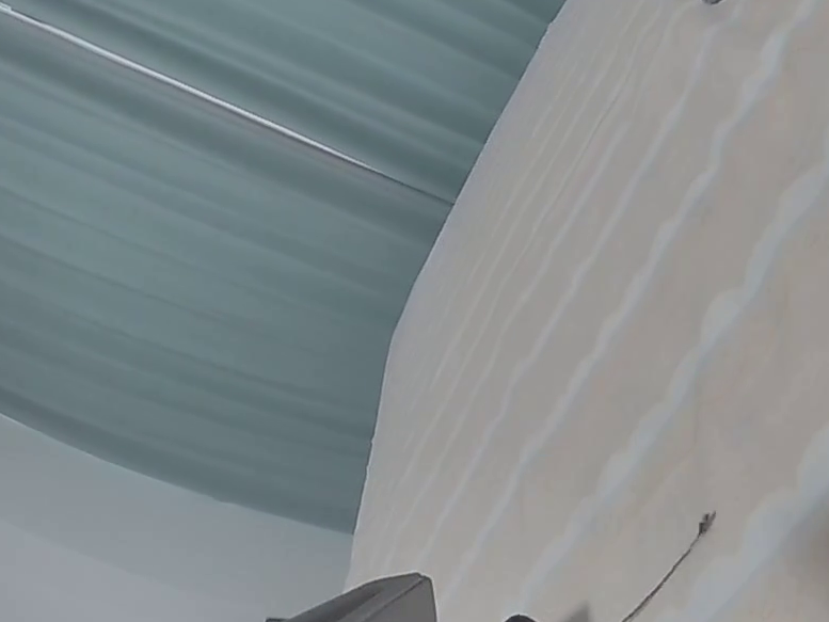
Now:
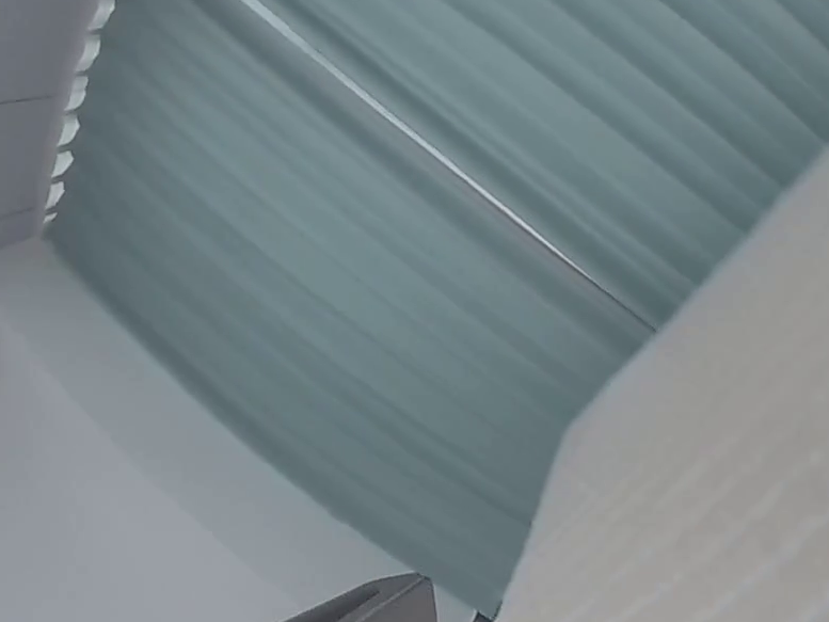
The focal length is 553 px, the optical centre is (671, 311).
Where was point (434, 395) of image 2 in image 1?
[264, 342]
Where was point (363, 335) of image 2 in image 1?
[174, 304]
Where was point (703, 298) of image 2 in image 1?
[485, 161]
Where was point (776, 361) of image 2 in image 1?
[516, 201]
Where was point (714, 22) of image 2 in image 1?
out of view
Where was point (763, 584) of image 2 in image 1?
[486, 455]
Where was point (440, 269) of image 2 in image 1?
[226, 209]
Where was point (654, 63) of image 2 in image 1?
out of view
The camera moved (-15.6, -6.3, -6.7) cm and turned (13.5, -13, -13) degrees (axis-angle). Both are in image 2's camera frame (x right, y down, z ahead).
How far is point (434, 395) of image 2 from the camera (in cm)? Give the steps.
In image 1: (264, 342)
Lens distortion: too large to triangulate
Depth by eye ≈ 192.2 cm
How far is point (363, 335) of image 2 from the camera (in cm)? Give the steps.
In image 1: (174, 304)
Lens distortion: too large to triangulate
Depth by eye ≈ 184.8 cm
